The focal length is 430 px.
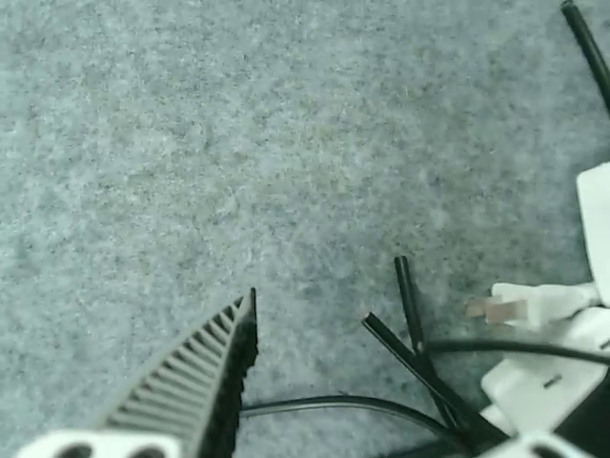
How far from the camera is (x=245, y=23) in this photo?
0.180 metres

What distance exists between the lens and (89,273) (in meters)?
0.168

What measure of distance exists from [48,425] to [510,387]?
16.4 centimetres

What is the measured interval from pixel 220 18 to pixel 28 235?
11.8 centimetres

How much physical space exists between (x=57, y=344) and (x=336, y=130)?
0.445 feet

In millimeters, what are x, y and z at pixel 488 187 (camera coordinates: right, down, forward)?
(70, -16, 163)

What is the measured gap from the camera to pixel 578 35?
168 millimetres

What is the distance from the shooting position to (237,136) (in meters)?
0.173

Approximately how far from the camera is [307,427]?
0.154 meters

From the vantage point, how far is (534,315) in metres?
0.138

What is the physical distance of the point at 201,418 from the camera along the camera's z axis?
7.7cm

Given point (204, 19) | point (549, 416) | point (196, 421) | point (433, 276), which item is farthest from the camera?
point (204, 19)

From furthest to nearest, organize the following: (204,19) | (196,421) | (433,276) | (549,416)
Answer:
(204,19) → (433,276) → (549,416) → (196,421)

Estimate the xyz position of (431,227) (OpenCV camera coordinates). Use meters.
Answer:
(0.049, -0.001, 0.162)

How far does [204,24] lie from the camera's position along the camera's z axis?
0.593ft

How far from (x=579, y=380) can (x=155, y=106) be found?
181mm

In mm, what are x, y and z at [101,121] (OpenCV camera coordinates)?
(-82, -44, 177)

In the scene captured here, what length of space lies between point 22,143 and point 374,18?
0.154 metres

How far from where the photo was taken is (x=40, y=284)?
16.9 cm

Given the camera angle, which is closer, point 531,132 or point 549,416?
point 549,416

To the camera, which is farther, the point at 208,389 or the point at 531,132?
the point at 531,132

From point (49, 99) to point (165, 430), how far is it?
16.1 centimetres
